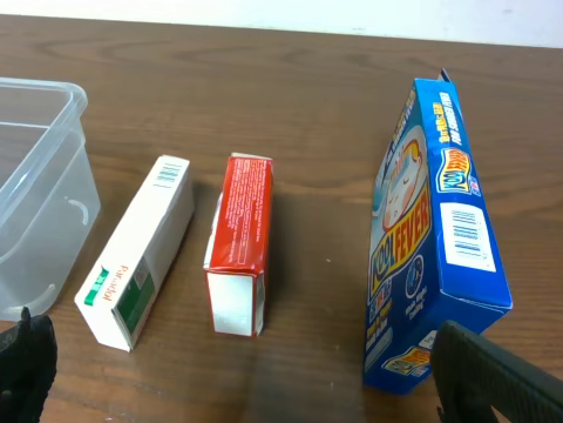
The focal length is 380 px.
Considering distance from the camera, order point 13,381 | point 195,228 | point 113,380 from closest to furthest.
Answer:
point 13,381 < point 113,380 < point 195,228

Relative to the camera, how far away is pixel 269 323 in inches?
9.50

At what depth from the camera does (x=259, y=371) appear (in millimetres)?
220

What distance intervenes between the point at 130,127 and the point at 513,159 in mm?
371

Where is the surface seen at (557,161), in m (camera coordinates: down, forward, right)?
(-0.047, 0.384, 0.258)

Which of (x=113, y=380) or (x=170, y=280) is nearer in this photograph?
(x=113, y=380)

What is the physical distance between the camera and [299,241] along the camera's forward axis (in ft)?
0.947

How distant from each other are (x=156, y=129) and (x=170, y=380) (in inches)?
9.63

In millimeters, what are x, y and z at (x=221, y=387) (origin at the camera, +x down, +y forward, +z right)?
(99, 212, -34)

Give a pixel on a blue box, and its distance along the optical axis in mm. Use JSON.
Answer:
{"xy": [434, 235], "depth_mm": 163}

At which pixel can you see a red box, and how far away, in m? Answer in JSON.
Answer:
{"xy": [241, 240], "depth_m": 0.194}

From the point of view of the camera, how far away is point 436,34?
567mm

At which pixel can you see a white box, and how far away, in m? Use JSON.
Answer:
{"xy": [140, 252], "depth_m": 0.207}

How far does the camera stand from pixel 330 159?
0.359m

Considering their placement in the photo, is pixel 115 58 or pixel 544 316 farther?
pixel 115 58

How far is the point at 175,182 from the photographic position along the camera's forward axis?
24.8cm

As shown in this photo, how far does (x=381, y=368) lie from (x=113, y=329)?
0.143m

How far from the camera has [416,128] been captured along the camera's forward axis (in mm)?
232

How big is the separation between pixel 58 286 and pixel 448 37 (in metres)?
0.591

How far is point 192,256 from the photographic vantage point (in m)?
0.270
